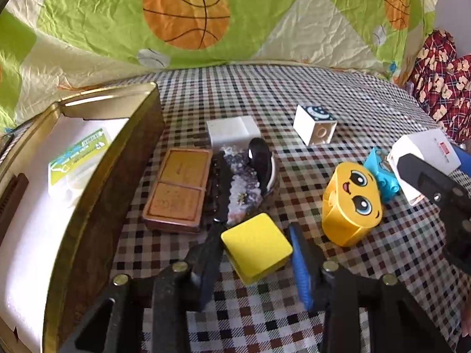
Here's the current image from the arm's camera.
In reality, the yellow block seen at (258,248) is 3.1 centimeters wide.
Of the green label and the yellow block seen at (258,248), the one sitting further away is the green label.
